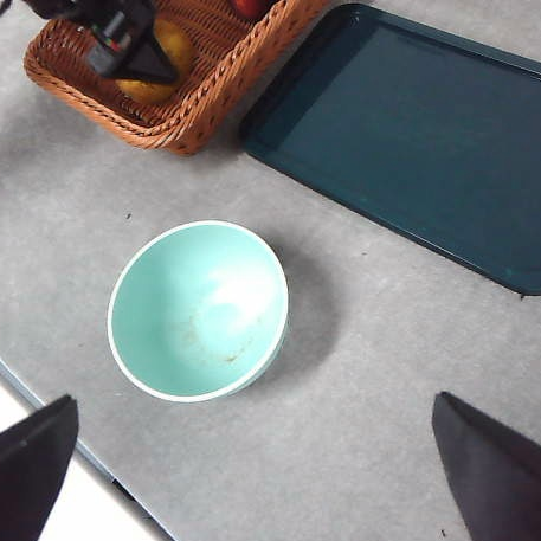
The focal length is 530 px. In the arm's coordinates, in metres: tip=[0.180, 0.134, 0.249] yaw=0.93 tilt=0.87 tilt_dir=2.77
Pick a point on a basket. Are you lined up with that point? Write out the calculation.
Basket: at (187, 107)
Spot straight below the gripper: (368, 495)
Error right in the picture ~ -0.100 m
Error up in the picture ~ 0.259 m
Picture right, in the arm's axes = (cos(yaw), sin(yaw)) = (cos(0.93), sin(0.93)) = (0.598, 0.802)
Picture up, in the arm's axes = (-sin(yaw), cos(yaw)) = (-0.802, 0.598)
Move = error right * picture right + error up * picture up = -0.100 * (0.598, 0.802) + 0.259 * (-0.802, 0.598) = (-0.268, 0.075) m
Goal = tip + move = (0.180, 0.134) + (-0.268, 0.075) = (-0.088, 0.209) m
Length of the move = sqrt((-0.268)**2 + 0.075**2) = 0.278 m
Lined up (within 0.02 m)? 0.278 >= 0.02, so no
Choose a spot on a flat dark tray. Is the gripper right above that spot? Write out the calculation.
Flat dark tray: at (448, 142)
Spot straight below the gripper: (368, 495)
Error right in the picture ~ 0.079 m
Error up in the picture ~ 0.237 m
Picture right, in the arm's axes = (cos(yaw), sin(yaw)) = (cos(0.93), sin(0.93)) = (0.598, 0.802)
Picture up, in the arm's axes = (-sin(yaw), cos(yaw)) = (-0.802, 0.598)
Move = error right * picture right + error up * picture up = 0.079 * (0.598, 0.802) + 0.237 * (-0.802, 0.598) = (-0.143, 0.205) m
Goal = tip + move = (0.180, 0.134) + (-0.143, 0.205) = (0.037, 0.339) m
Length of the move = sqrt((-0.143)**2 + 0.205**2) = 0.250 m
Lined up (within 0.02 m)? 0.250 >= 0.02, so no
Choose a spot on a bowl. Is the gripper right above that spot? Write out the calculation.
Bowl: at (199, 310)
Spot straight below the gripper: (368, 495)
Error right in the picture ~ -0.111 m
Error up in the picture ~ 0.127 m
Picture right, in the arm's axes = (cos(yaw), sin(yaw)) = (cos(0.93), sin(0.93)) = (0.598, 0.802)
Picture up, in the arm's axes = (-sin(yaw), cos(yaw)) = (-0.802, 0.598)
Move = error right * picture right + error up * picture up = -0.111 * (0.598, 0.802) + 0.127 * (-0.802, 0.598) = (-0.168, -0.013) m
Goal = tip + move = (0.180, 0.134) + (-0.168, -0.013) = (0.012, 0.121) m
Length of the move = sqrt((-0.168)**2 + (-0.013)**2) = 0.169 m
Lined up (within 0.02 m)? 0.169 >= 0.02, so no
